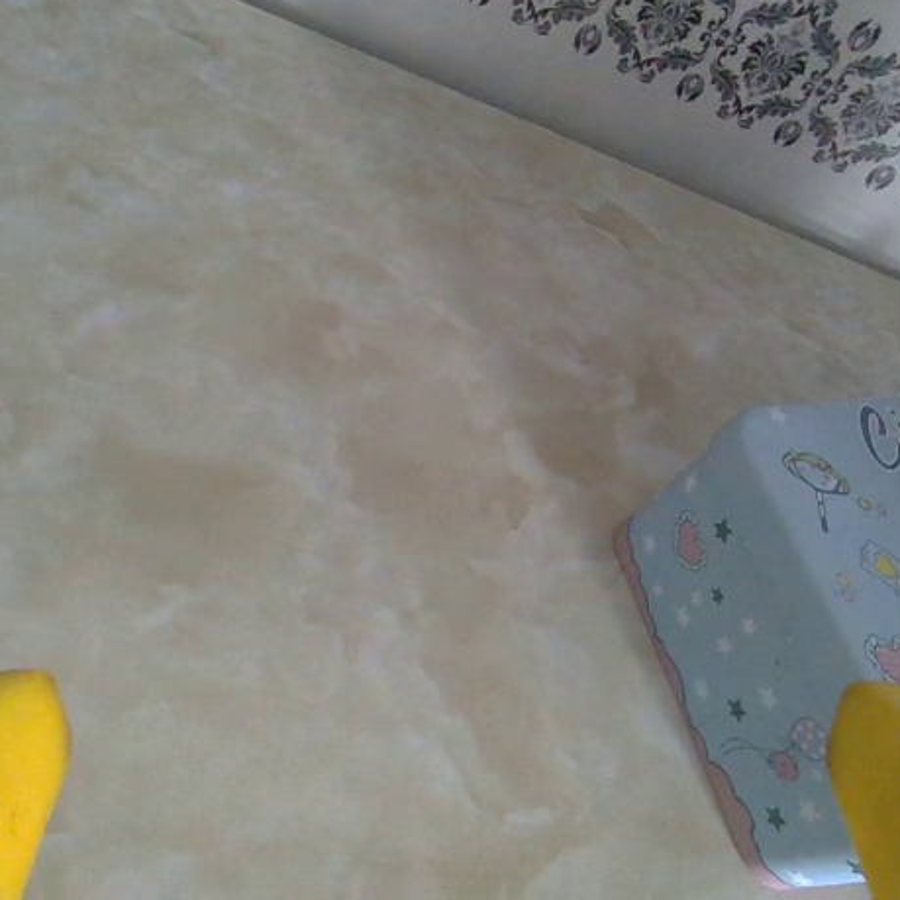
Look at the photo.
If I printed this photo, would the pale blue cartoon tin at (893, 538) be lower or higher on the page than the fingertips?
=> higher
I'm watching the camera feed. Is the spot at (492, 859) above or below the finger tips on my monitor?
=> below
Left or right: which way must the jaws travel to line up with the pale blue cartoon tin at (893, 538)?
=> right
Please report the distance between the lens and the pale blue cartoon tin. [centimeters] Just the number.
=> 21.9
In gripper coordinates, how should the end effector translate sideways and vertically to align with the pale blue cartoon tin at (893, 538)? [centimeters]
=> 12.4 right / 5.3 down
